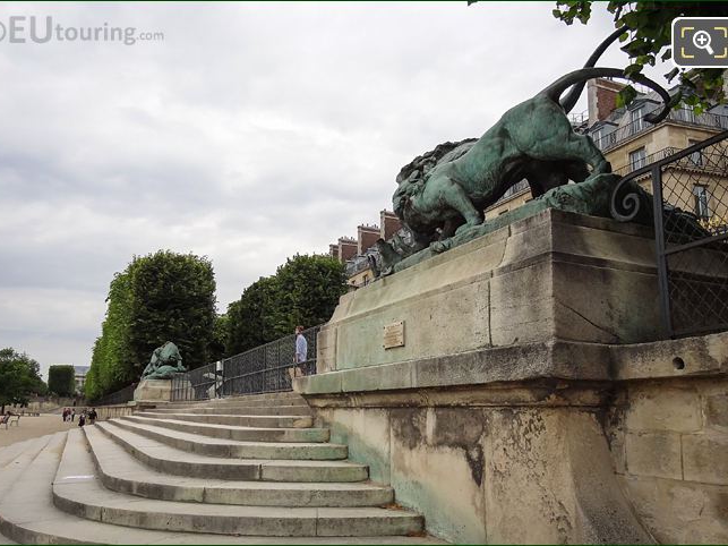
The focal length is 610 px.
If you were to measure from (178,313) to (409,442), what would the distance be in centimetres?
3033

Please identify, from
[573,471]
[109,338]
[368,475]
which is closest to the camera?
[573,471]

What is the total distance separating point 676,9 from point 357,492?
4465 mm

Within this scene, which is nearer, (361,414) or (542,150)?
(542,150)

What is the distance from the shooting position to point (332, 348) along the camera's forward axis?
6826 millimetres

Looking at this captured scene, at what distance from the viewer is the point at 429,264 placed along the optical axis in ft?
17.7

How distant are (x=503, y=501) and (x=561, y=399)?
2.56 feet

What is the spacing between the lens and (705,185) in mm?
4146

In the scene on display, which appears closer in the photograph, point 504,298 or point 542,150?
point 504,298

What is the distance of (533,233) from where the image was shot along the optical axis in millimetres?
4128

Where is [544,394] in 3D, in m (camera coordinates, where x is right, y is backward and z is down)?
(1.08, -3.66, 0.73)

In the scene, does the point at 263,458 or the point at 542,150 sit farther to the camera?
the point at 263,458

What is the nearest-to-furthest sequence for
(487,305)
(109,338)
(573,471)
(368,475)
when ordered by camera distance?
(573,471) → (487,305) → (368,475) → (109,338)

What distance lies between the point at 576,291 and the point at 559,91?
6.46 ft

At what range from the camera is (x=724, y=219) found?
4.17 metres

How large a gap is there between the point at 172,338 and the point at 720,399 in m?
32.4

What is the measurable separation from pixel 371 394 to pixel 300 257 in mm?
27828

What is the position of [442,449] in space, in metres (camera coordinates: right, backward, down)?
(0.58, -4.54, 1.31)

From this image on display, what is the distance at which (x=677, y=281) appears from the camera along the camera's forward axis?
4106mm

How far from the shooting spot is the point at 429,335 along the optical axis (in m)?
4.91

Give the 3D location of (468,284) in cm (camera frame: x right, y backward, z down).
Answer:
(77, -453, 9)

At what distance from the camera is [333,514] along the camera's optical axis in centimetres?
457

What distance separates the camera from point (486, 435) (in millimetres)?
4106
